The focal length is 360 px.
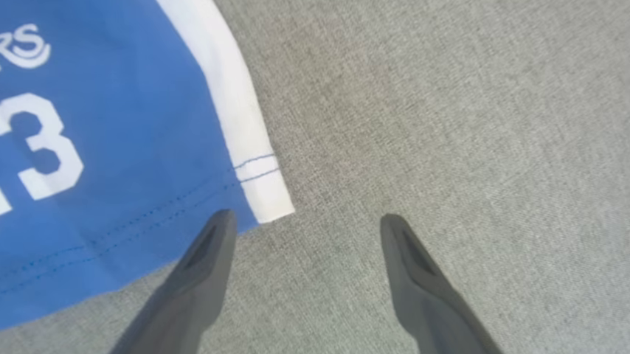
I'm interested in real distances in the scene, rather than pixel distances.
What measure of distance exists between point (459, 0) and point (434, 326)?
11.8cm

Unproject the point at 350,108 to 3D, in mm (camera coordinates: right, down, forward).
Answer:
(12, -24, 131)

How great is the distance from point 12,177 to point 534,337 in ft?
0.649

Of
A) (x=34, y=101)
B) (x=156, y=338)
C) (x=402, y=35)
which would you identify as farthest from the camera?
(x=402, y=35)

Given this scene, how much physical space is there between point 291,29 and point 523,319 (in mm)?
143

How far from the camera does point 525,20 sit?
144 mm

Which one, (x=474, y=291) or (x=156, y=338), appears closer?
(x=156, y=338)

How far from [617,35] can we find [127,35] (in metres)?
0.190

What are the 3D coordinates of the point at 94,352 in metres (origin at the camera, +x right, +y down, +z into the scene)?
(-0.078, 0.063, 0.122)

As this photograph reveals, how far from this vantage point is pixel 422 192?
0.138 metres

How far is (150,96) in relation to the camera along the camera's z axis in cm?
11.6

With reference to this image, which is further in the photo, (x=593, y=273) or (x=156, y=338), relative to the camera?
(x=593, y=273)

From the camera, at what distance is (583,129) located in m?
0.152

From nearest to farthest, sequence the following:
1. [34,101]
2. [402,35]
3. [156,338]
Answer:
[156,338], [34,101], [402,35]

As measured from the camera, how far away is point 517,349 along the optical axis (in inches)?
5.82

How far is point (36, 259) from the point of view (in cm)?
11.2

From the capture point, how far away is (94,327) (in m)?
0.121

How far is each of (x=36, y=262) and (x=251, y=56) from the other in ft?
0.324

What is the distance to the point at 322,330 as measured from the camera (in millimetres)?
133

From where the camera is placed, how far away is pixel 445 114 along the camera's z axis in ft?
0.454

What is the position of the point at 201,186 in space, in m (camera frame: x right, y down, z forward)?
(-0.038, 0.003, 0.121)

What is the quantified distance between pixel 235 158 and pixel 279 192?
0.019 metres

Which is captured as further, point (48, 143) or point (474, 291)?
point (474, 291)
